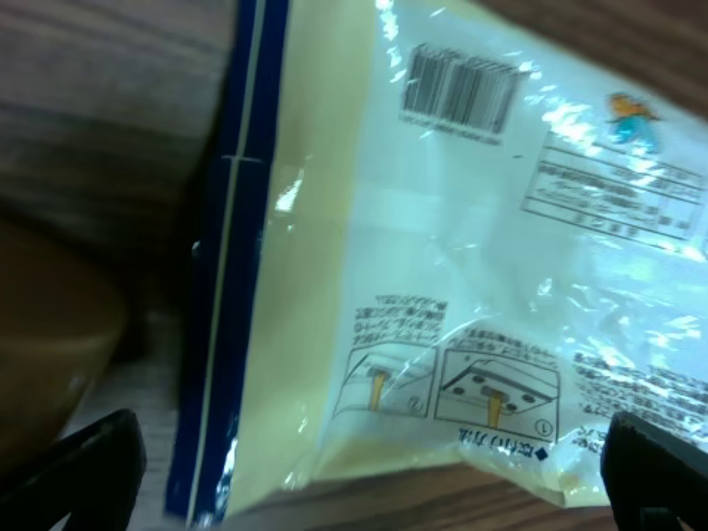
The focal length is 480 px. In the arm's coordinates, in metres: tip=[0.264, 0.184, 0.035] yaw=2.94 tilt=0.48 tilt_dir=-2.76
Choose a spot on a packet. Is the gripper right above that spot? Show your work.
Packet: at (549, 260)
Going straight down, the gripper lands at: (307, 361)
Gap right in the image ~ 0.074 m
Gap up in the image ~ 0.026 m
Image right, in the arm's axes = (cos(yaw), sin(yaw)) = (cos(2.94), sin(2.94)) = (-0.980, 0.200)
Image up, in the arm's axes = (-sin(yaw), cos(yaw)) = (-0.200, -0.980)
Move = gap right * image right + gap up * image up = 0.074 * (-0.980, 0.200) + 0.026 * (-0.200, -0.980) = (-0.078, -0.011) m
Goal = tip + move = (0.264, 0.184) + (-0.078, -0.011) = (0.186, 0.173) m
Length of the move = sqrt((-0.078)**2 + (-0.011)**2) = 0.079 m
Lined up (within 0.02 m)? 0.079 >= 0.02, so no
